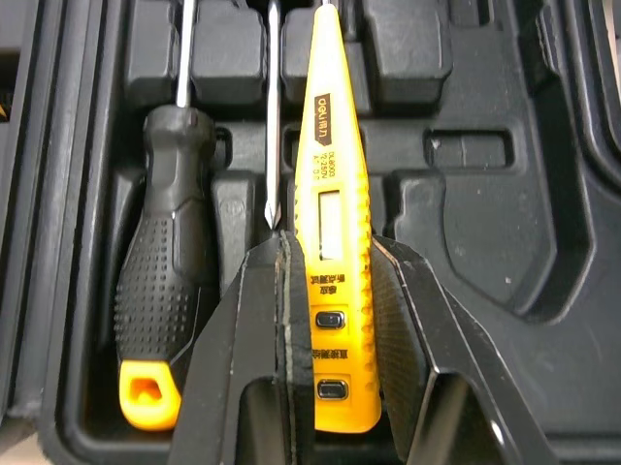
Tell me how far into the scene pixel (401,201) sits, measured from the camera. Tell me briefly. Relative to the camera, pixel (401,201) sits at a depth of 10.7 cm.
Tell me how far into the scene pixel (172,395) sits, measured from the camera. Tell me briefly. Relative to the camera, pixel (172,395) sits at a depth of 9.1 cm.
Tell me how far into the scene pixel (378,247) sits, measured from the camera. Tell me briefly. Relative to the camera, pixel (378,247) sits at a depth of 9.0 cm.
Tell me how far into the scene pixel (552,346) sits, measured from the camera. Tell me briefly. Relative to the camera, pixel (552,346) sits at a depth of 10.6 cm.
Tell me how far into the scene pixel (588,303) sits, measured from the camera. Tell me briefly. Relative to the camera, pixel (588,303) sits at a depth of 10.7 cm.
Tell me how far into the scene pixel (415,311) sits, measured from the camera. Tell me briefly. Relative to the camera, pixel (415,311) sits at a depth of 6.5 cm.
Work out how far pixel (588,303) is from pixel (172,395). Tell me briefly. The Euclidean distance from pixel (588,303) to pixel (172,395) measures 11.5 cm.
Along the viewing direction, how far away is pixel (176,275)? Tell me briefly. In camera coordinates, pixel (176,275) has a depth of 9.7 cm.
